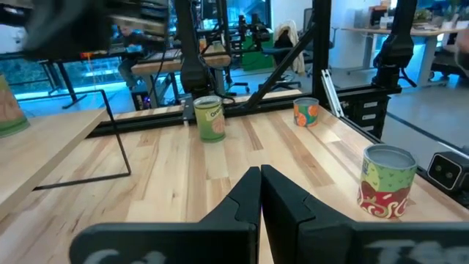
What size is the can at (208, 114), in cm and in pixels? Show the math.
Real size ≈ 11.4 cm
Edges: (206, 96), (213, 141)
Size in pixels = √((213 - 206)² + (141 - 96)²) = 46 px
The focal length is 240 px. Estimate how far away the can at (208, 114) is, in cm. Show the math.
Depth = focal length · real size / size in pixels = 240 · 11.4 / 46 = 59.5 cm
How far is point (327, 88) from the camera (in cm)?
69.4
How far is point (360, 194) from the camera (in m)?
0.36
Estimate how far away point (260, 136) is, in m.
0.60
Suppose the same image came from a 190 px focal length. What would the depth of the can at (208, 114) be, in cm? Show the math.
Depth = focal length · real size / size in pixels = 190 · 11.4 / 46 = 47.1 cm
